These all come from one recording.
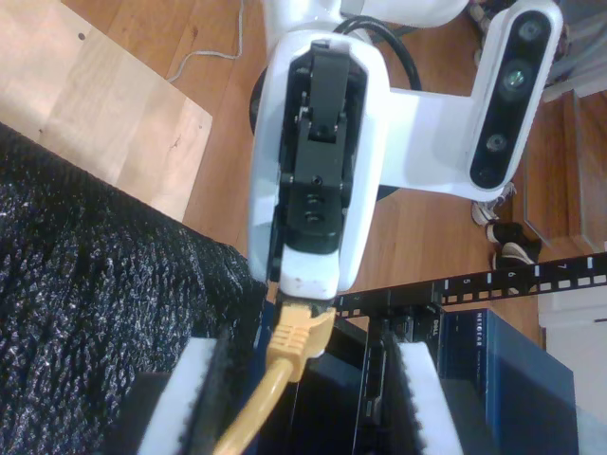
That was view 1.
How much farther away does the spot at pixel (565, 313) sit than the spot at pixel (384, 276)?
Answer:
1.8 feet
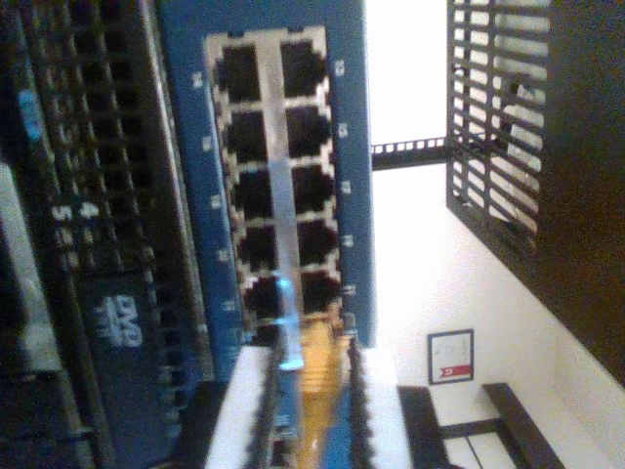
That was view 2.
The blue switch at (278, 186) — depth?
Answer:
0.5 feet
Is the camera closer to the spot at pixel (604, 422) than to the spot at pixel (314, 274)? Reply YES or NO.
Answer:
NO
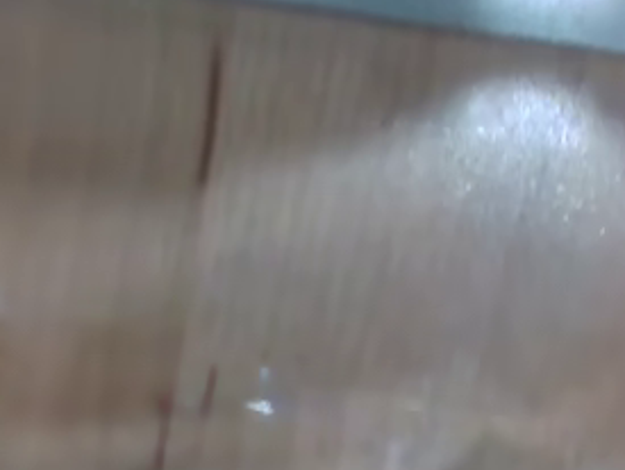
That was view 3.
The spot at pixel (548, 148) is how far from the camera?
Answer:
0.6 feet
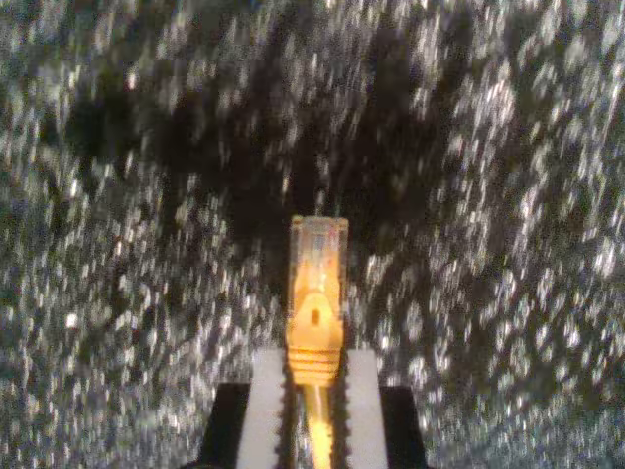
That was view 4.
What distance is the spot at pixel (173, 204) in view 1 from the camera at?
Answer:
2.2 feet
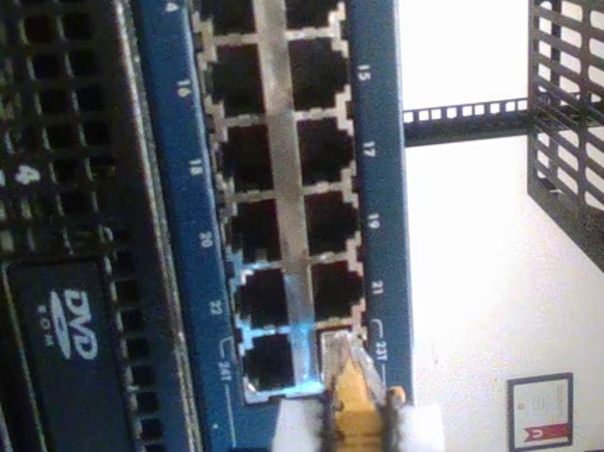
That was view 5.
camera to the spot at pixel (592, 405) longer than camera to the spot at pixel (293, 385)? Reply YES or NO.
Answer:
YES
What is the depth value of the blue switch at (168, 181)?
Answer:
0.5 feet
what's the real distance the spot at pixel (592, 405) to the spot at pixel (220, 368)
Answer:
16.5 feet
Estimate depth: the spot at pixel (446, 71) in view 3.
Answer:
0.5 feet
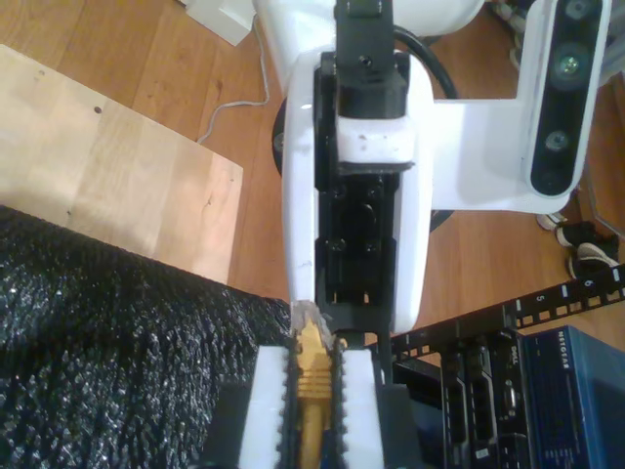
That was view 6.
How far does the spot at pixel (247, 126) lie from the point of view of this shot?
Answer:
6.4 feet
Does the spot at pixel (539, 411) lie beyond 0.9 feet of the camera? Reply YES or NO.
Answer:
YES
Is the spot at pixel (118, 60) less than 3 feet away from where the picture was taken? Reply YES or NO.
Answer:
NO
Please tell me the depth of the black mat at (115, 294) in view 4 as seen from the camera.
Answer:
0.5 feet
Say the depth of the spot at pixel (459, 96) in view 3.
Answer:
0.5 feet
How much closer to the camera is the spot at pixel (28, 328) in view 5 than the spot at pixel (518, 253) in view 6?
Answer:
8.1 feet
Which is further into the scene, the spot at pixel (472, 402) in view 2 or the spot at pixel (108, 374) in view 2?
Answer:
the spot at pixel (472, 402) in view 2
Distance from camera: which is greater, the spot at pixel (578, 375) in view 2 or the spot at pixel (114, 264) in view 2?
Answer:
the spot at pixel (578, 375) in view 2
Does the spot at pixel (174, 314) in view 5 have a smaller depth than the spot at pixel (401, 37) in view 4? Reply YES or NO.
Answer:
NO
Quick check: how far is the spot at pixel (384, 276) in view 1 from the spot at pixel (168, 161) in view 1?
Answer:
5.5 feet
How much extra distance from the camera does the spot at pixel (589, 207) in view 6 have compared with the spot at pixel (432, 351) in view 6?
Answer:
7.7 feet
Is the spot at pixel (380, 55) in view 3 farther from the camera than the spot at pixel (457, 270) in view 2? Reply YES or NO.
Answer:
NO
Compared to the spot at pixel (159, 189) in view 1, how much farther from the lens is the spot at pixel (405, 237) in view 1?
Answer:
5.9 feet
